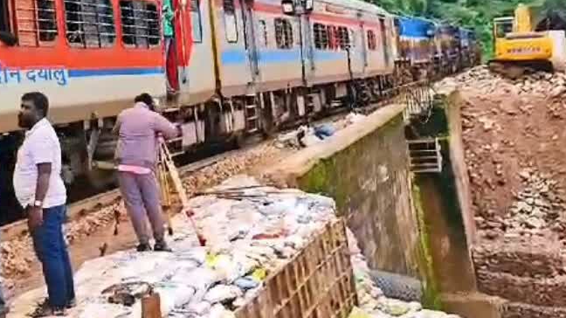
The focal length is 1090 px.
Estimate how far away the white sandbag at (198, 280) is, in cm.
743.0
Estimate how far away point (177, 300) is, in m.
6.934
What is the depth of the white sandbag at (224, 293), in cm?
723.8
